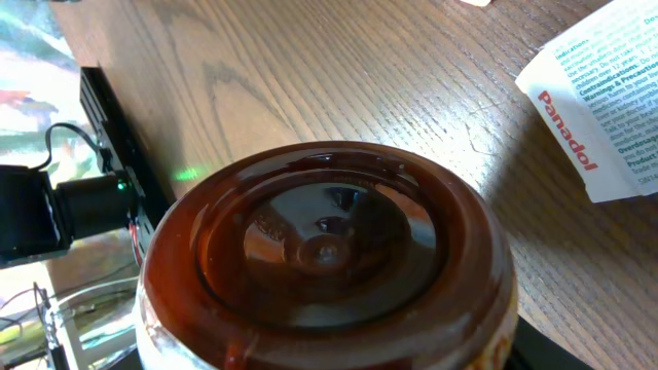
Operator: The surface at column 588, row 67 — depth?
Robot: I'd estimate 9.4 cm.
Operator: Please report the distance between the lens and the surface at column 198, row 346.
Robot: Its depth is about 6.0 cm.
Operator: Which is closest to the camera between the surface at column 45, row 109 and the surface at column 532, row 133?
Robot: The surface at column 532, row 133 is nearer the lens.
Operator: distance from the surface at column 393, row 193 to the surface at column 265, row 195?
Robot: Best guess: 3.5 cm.
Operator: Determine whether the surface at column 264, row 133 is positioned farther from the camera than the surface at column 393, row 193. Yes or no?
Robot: yes
